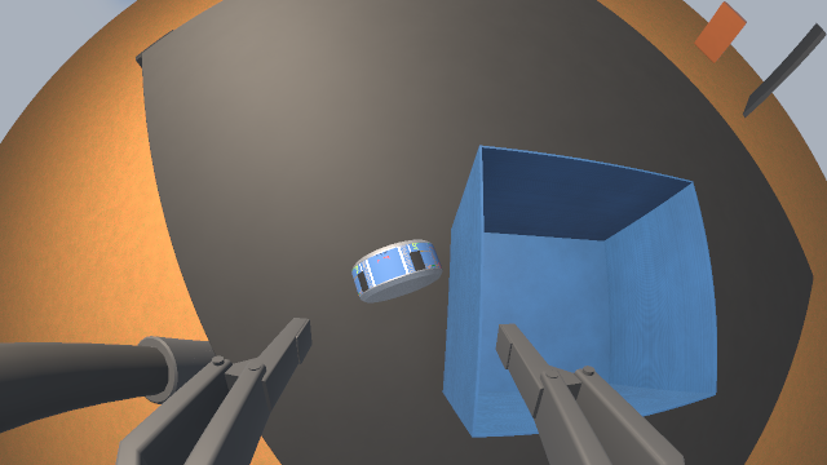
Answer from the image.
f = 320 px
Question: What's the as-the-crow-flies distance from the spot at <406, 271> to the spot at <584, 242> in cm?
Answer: 24.4 cm

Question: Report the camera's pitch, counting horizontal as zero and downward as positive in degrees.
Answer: 71°

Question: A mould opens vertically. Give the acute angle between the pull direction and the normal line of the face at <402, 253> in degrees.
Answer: 11°

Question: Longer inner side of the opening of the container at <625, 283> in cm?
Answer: 20.3 cm

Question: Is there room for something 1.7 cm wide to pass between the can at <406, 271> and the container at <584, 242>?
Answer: no

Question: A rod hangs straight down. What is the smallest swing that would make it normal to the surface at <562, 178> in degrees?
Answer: 90°

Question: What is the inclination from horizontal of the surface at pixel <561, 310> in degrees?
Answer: 0°

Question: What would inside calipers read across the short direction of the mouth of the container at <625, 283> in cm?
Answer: 18.1 cm

